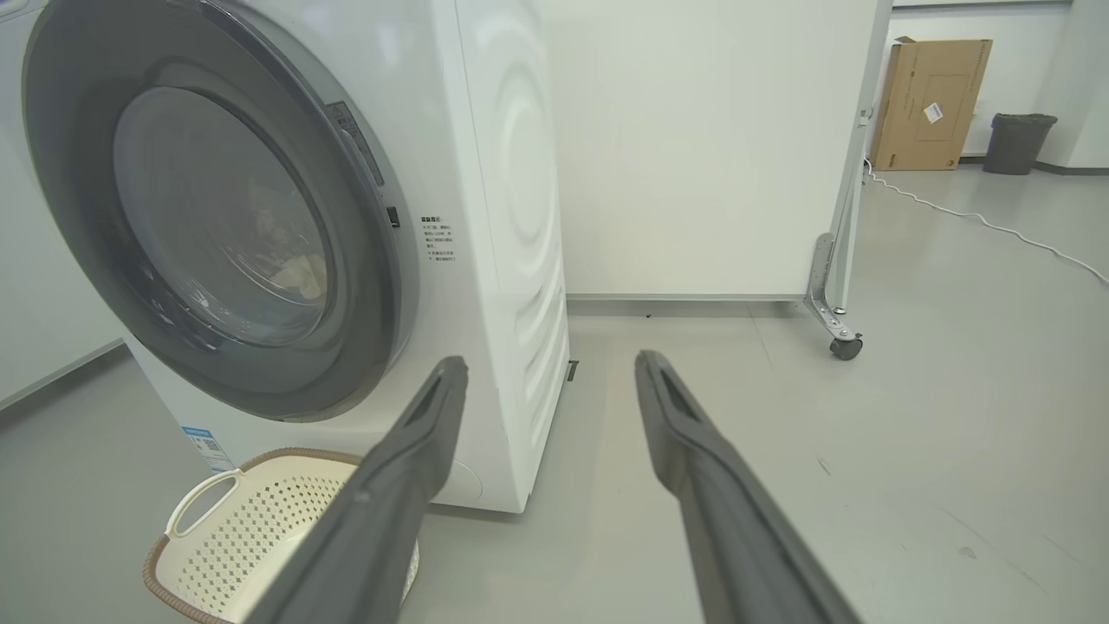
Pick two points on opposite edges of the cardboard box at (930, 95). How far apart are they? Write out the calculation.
Actual size ≈ 62.9 cm
Opposite edges: (915, 169), (943, 40)
Apparent size = √((943 - 915)² + (169 - 40)²) = 132 px
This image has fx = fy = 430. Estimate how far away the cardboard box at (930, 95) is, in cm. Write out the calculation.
Distance = focal length · actual size / apparent size = 430 · 62.9 / 132 = 204.9 cm
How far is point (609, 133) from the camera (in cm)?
93.9
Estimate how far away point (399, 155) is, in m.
0.40
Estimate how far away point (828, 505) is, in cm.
62.0
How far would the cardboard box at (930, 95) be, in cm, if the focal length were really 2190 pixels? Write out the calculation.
Distance = focal length · actual size / apparent size = 2190 · 62.9 / 132 = 1043.6 cm
